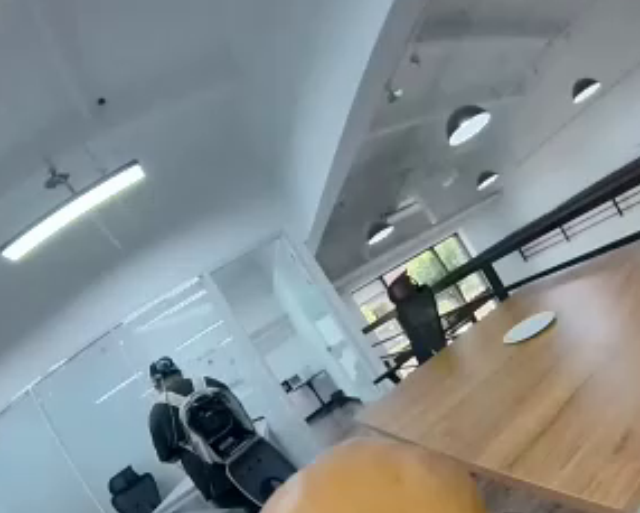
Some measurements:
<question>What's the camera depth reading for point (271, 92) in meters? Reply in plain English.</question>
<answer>Roughly 3.08 m from the viewpoint.</answer>
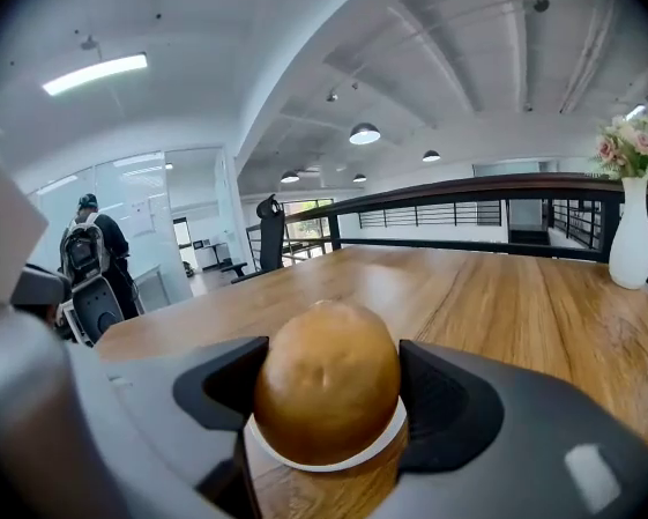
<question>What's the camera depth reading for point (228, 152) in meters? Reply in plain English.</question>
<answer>Roughly 2.42 m from the viewpoint.</answer>
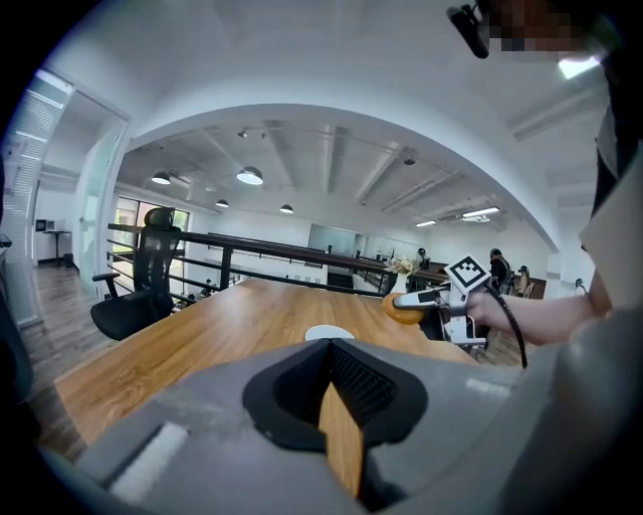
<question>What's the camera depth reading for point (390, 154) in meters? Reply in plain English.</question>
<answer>Roughly 2.84 m from the viewpoint.</answer>
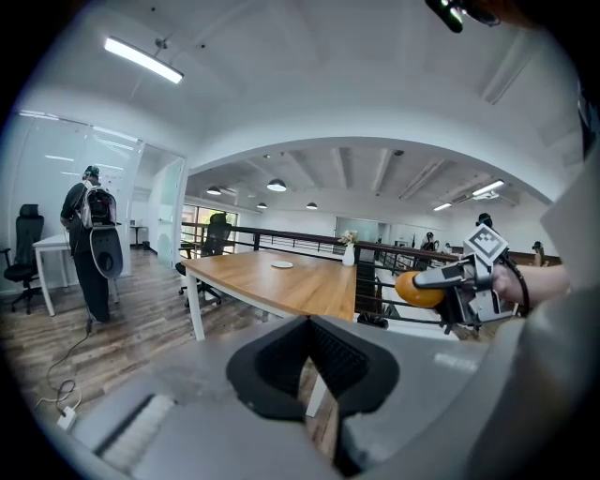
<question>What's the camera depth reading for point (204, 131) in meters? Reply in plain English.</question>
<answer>Roughly 2.44 m from the viewpoint.</answer>
